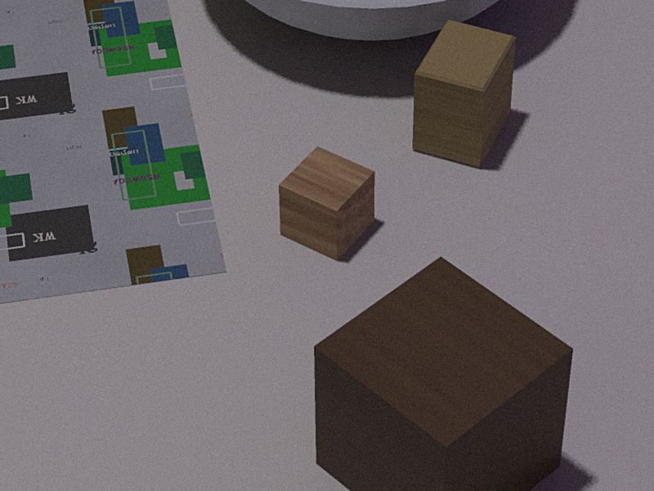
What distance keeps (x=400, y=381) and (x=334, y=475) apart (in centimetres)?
6.0

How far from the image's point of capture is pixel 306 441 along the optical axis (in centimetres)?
68.3

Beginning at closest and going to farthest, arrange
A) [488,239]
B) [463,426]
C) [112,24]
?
[463,426] < [488,239] < [112,24]

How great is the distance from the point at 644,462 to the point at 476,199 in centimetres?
13.8

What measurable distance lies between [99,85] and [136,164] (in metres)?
0.051

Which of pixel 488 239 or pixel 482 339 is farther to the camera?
pixel 488 239

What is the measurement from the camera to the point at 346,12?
0.782 meters

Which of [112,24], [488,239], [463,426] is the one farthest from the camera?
[112,24]

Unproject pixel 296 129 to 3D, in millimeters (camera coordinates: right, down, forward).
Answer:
(-12, -46, 797)

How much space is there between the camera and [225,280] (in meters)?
0.738

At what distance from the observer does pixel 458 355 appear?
2.075 feet

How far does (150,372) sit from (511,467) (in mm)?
137

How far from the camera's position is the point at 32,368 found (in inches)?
27.86

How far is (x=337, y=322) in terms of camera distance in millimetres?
723

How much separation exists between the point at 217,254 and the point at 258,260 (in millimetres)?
15

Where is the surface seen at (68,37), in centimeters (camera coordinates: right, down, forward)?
(-10.7, -8.6, 84.0)

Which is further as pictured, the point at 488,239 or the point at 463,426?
the point at 488,239

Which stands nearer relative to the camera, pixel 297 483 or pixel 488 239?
pixel 297 483

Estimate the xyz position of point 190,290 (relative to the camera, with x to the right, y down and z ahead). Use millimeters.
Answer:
(-49, 16, 734)

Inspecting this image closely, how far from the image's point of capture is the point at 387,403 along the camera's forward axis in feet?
2.032

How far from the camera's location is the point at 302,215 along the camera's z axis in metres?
0.740

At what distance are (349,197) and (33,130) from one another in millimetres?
143

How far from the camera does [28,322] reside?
28.49 inches
